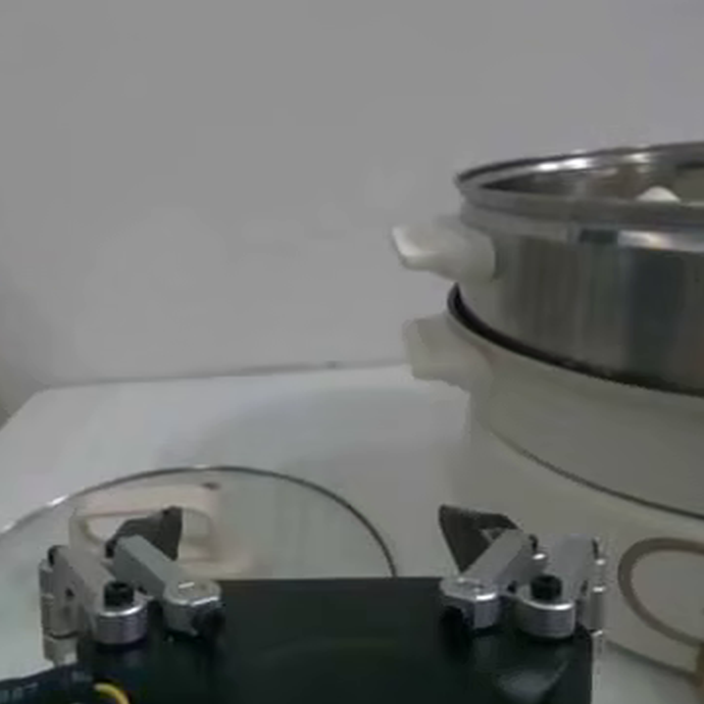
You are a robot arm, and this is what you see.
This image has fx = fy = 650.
- check: width of the handle at pixel (450, 250) < 20 millimetres?
- no
- I want to know how far the handle at pixel (450, 250) is from the camera. Roughly is fine. Reply in plain English.
- Looking through the camera, the handle at pixel (450, 250) is about 318 millimetres away.
- How far off is the lid at pixel (275, 526) from whoever took this picture? Roughly is fine. Reply in plain English.
- In this image, the depth of the lid at pixel (275, 526) is roughly 436 millimetres.
